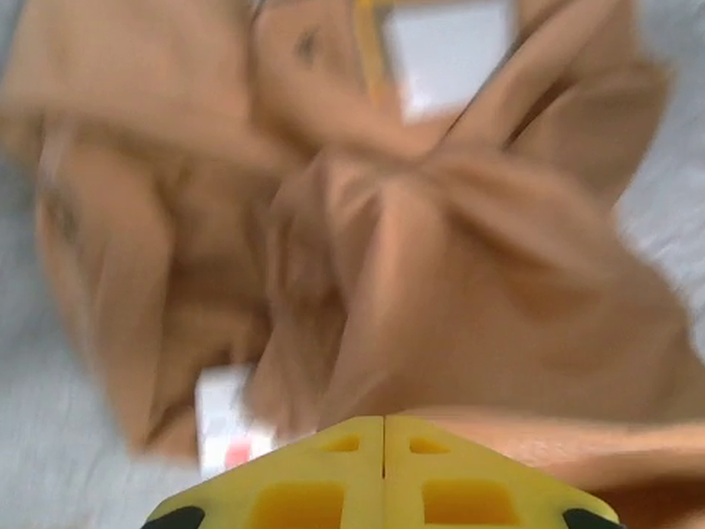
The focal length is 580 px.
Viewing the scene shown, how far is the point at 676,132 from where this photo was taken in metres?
0.346

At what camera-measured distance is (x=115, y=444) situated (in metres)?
0.216

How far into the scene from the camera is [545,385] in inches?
6.84

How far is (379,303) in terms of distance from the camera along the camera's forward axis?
0.157 meters

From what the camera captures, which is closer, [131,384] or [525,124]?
[131,384]

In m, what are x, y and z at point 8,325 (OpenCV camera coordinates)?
(-0.123, 0.022, 0.210)

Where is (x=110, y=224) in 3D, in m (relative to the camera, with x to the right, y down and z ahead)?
(-0.082, -0.014, 0.199)

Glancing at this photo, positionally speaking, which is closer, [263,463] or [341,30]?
[263,463]

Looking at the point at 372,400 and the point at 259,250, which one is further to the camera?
the point at 259,250

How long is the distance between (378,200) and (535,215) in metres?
0.065

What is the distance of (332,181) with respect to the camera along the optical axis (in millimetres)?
182

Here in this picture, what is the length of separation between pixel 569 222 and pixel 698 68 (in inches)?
9.83

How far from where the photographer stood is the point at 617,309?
183mm

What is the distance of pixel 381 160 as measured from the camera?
0.215 metres

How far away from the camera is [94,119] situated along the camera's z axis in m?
0.197

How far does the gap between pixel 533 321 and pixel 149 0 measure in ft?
0.609

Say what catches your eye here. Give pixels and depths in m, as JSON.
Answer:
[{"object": "white neck label", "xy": [447, 53], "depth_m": 0.237}]

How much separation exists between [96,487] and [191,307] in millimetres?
71
